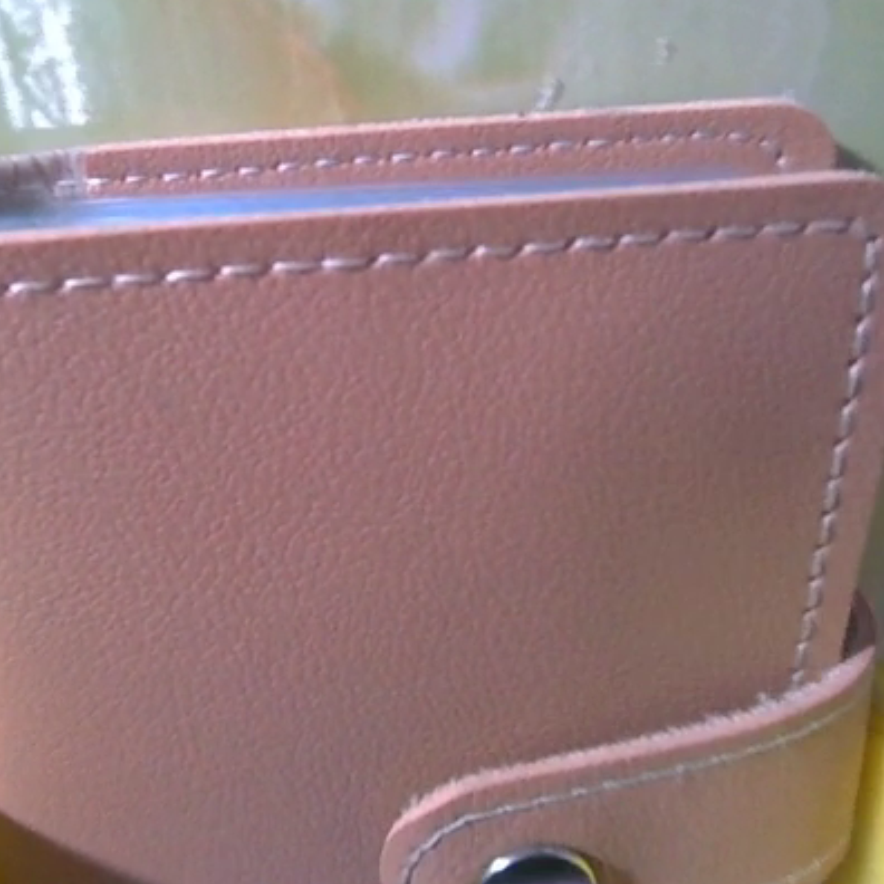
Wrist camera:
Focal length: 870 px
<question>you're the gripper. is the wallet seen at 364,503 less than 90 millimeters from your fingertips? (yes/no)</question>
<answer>Yes</answer>
